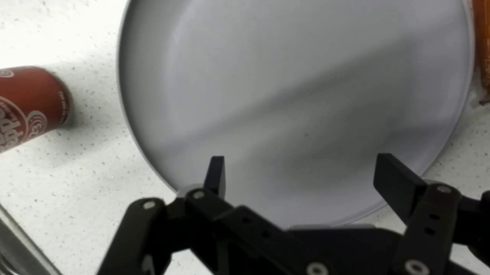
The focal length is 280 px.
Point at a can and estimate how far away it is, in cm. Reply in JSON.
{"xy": [35, 101], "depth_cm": 20.5}
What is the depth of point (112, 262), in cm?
7.9
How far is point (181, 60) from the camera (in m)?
0.225
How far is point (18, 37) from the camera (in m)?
0.228
